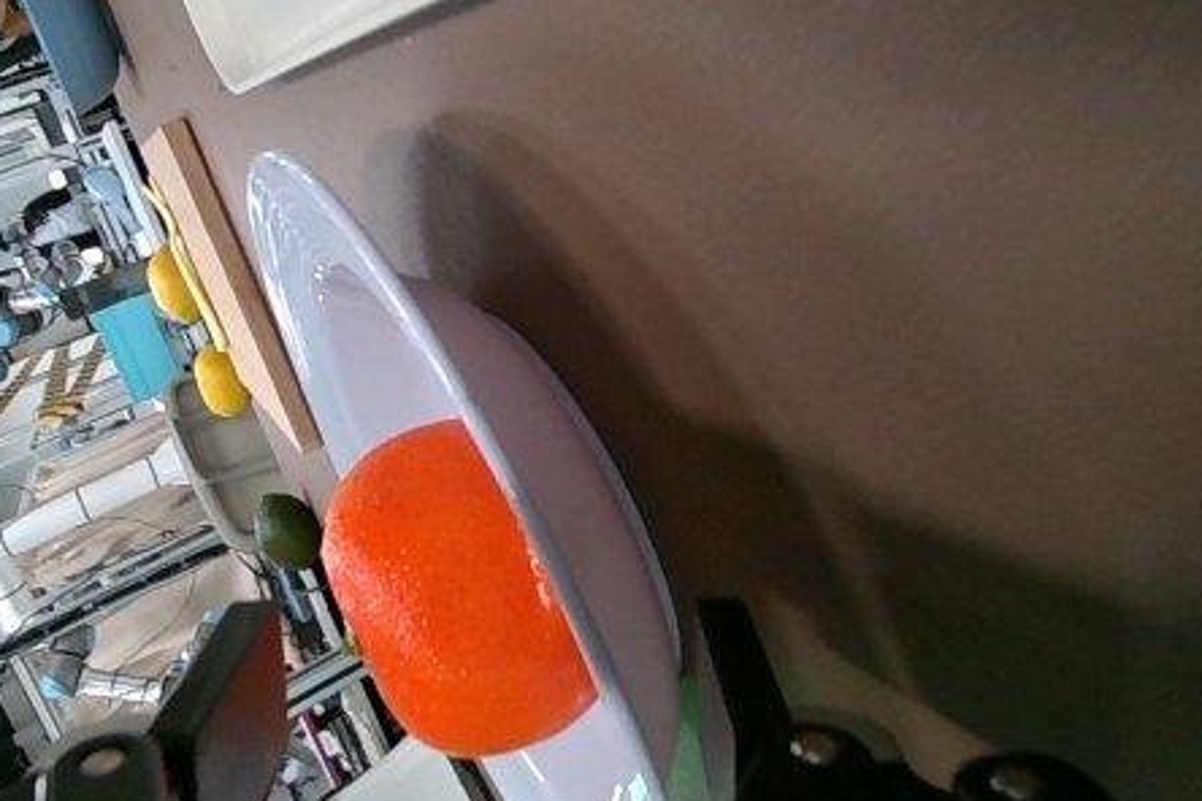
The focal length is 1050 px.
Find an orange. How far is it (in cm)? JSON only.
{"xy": [456, 593], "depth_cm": 20.7}
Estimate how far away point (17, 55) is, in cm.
106.3
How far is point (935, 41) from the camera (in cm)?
10.0
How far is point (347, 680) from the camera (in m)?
1.354
